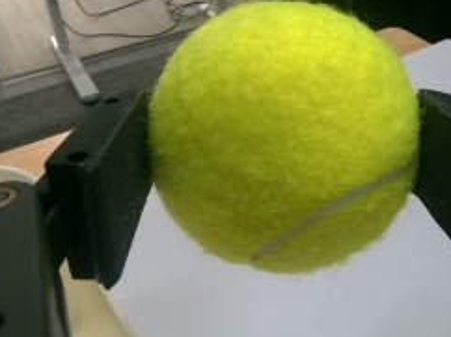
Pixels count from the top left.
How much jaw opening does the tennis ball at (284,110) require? 6.7 centimeters.
